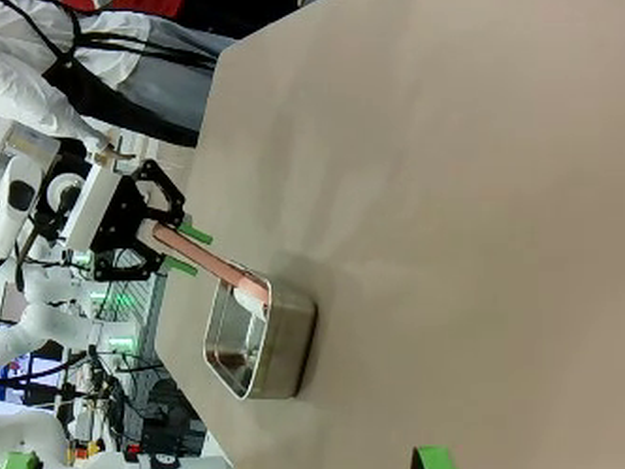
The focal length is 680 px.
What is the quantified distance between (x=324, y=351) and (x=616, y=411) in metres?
0.35

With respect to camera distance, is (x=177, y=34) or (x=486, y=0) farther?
(x=177, y=34)

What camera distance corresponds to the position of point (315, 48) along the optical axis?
0.85 m

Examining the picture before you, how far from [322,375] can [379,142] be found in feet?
0.75

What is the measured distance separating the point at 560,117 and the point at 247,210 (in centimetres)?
57.5

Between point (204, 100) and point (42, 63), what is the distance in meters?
0.41

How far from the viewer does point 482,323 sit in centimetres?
45.6

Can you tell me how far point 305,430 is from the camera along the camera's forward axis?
65.0cm

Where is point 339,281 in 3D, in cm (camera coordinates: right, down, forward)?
(2.7, 4.5, 65.6)

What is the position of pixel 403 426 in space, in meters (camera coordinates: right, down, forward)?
(0.072, 0.147, 0.511)

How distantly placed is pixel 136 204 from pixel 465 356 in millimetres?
354

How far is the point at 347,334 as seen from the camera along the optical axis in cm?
62.4

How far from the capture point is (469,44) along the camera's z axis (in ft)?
1.77

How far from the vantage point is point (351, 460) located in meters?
0.56

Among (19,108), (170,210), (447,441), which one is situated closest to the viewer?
(447,441)

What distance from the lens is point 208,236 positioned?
1088 millimetres

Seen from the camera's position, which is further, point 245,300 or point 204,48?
point 204,48

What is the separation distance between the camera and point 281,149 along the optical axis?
2.857ft

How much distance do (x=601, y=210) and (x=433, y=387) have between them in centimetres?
18.5

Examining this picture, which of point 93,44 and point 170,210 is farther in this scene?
point 93,44

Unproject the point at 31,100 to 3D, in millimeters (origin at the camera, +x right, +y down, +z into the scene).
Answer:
(-645, -321, 1471)

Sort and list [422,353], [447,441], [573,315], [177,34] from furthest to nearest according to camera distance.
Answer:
[177,34], [422,353], [447,441], [573,315]

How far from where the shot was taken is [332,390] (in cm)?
62.3
